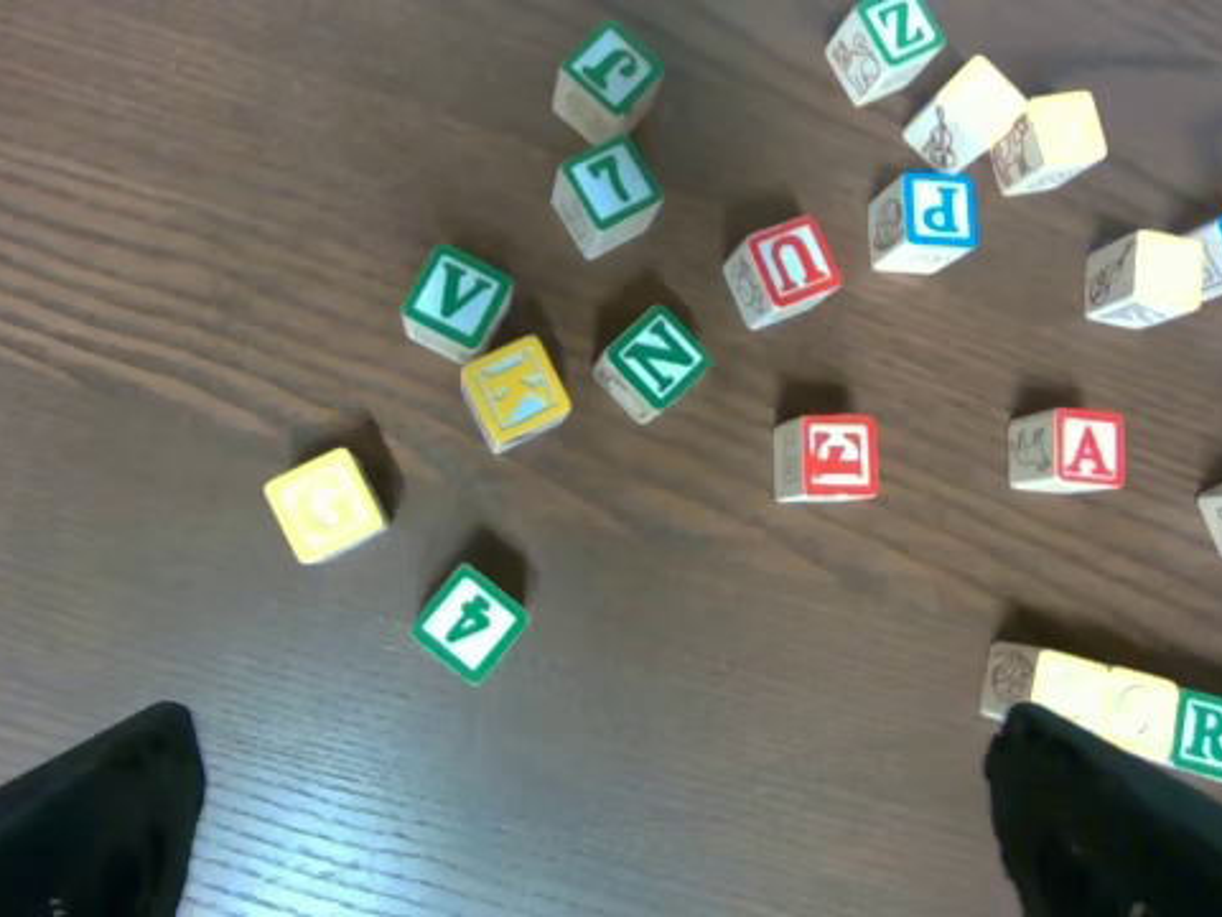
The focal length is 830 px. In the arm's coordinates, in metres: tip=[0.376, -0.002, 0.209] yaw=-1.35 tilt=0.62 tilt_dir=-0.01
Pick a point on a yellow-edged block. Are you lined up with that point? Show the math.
Yellow-edged block: at (332, 513)
Going straight down, the gripper lands at: (492, 639)
Error right in the image ≈ -0.054 m
Error up in the image ≈ 0.041 m
Image right, in the arm's axes = (cos(yaw), sin(yaw)) = (cos(-1.35), sin(-1.35)) = (0.219, -0.976)
Image up, in the arm's axes = (-sin(yaw), cos(yaw)) = (0.976, 0.219)
Move = error right × image right + error up × image up = -0.054 × (0.219, -0.976) + 0.041 × (0.976, 0.219) = (0.028, 0.062) m
Goal = tip + move = (0.376, -0.002) + (0.028, 0.062) = (0.404, 0.060) m
Distance to move = √(0.028² + 0.062²) = 0.068 m
Lined up (within 0.02 m)? 0.068 ≥ 0.02, so no
